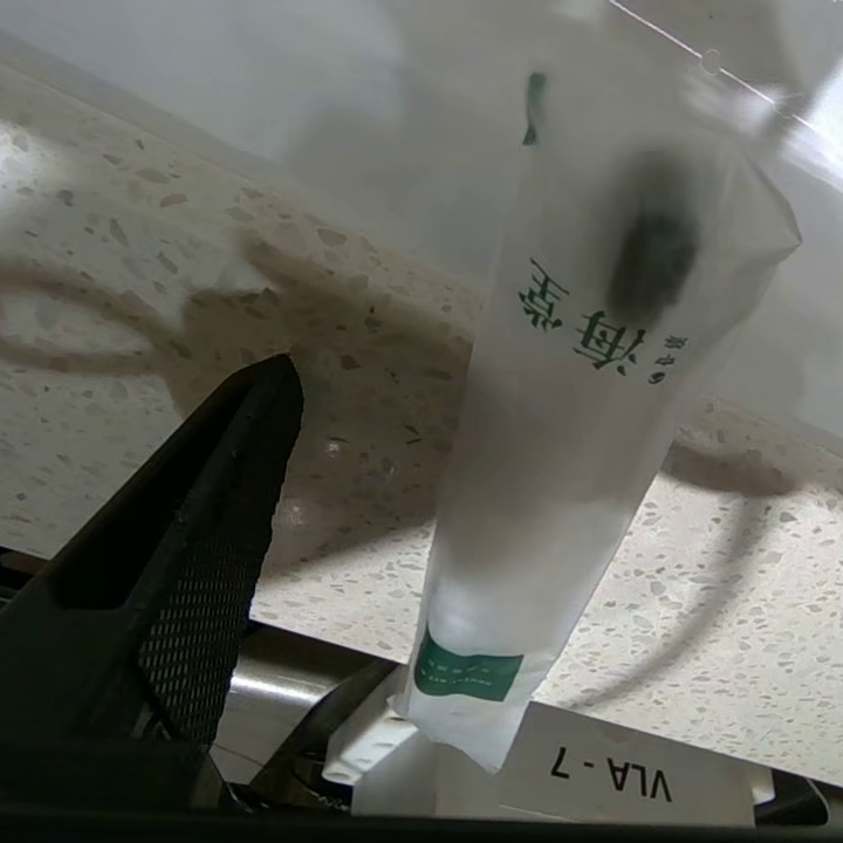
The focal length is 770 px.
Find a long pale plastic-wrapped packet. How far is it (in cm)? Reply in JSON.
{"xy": [650, 235], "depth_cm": 9.3}
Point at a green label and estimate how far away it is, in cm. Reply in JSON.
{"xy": [478, 677], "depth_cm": 19.2}
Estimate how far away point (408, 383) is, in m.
0.135
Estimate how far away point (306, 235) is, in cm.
12.0
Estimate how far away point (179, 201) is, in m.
0.113
